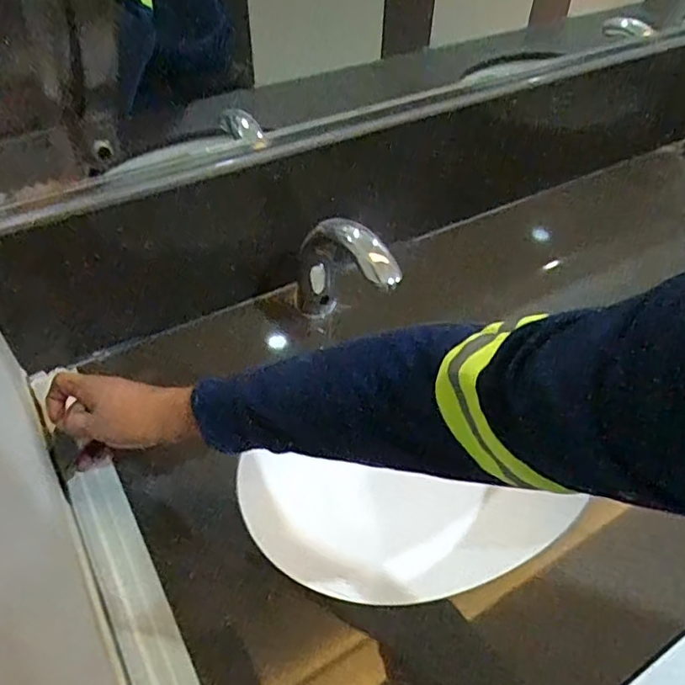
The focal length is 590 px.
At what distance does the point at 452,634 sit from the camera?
529mm

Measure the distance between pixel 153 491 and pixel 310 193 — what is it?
399mm

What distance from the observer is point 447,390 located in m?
0.361

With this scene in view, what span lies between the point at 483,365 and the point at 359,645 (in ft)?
1.070

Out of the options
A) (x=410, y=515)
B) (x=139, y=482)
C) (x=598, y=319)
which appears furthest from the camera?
(x=410, y=515)

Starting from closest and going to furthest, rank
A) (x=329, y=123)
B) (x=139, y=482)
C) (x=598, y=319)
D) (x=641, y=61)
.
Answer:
(x=598, y=319) → (x=139, y=482) → (x=329, y=123) → (x=641, y=61)

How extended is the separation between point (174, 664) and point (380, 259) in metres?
0.426

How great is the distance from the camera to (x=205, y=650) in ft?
1.682

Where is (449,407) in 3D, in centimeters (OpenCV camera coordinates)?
(6.6, 4.0, 36.4)

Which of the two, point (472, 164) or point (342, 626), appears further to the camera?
point (472, 164)

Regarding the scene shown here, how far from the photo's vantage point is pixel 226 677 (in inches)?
19.66

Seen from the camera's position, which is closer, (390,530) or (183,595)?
(183,595)

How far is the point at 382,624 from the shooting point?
0.535m

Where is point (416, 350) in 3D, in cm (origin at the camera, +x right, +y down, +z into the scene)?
(5.3, 0.6, 41.9)

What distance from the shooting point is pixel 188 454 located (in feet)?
2.032

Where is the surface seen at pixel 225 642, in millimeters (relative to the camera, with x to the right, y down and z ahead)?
(-103, 264, 517)

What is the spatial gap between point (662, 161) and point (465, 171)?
563 millimetres

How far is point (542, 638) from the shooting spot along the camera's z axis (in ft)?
1.711

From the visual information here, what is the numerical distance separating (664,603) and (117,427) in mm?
512

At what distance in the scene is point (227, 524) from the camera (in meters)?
0.579

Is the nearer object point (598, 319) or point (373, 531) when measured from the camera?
point (598, 319)

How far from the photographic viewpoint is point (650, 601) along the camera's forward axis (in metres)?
0.526

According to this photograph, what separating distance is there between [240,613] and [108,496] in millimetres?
187
